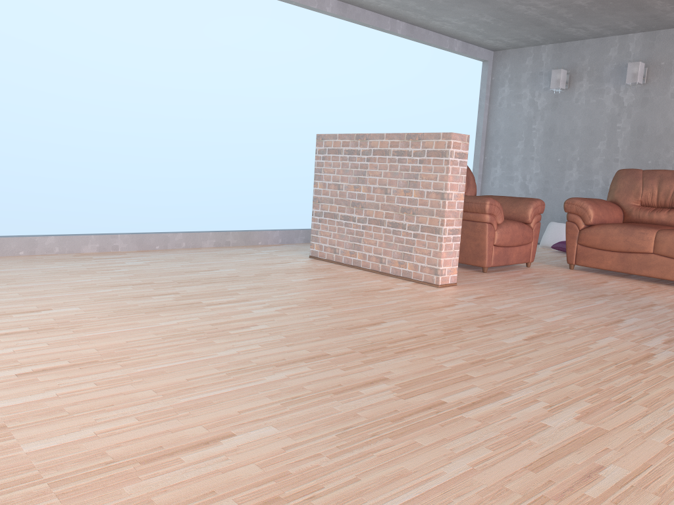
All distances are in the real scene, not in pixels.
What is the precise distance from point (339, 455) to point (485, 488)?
0.38 meters

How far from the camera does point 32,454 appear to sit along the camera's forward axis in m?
1.46

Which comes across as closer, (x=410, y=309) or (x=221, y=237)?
(x=410, y=309)

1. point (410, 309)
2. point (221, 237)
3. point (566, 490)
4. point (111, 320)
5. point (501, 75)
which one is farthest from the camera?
point (501, 75)

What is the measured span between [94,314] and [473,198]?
3.09 m

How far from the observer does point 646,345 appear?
112 inches

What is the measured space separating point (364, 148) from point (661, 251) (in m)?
2.55

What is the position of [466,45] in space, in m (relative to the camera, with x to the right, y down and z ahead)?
(1.64, -2.62, 7.38)

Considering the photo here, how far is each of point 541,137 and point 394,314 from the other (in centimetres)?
505

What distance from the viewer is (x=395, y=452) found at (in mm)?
1589

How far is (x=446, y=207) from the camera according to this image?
396cm

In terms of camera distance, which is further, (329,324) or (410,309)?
(410,309)

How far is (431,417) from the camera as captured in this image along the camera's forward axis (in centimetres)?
184

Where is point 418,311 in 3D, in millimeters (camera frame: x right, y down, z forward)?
(457, 331, 3282)

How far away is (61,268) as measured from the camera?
3885 millimetres

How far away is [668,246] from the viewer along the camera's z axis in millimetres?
4677

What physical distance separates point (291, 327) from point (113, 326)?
31.6 inches

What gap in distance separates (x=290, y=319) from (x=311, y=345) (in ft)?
1.41

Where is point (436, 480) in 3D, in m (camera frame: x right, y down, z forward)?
(0.25, 0.57, 1.45)

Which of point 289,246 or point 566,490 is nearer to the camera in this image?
point 566,490

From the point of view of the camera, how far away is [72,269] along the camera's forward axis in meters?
3.86

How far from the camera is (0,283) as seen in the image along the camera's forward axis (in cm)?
334

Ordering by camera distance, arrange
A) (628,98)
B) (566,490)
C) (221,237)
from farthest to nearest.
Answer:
1. (628,98)
2. (221,237)
3. (566,490)
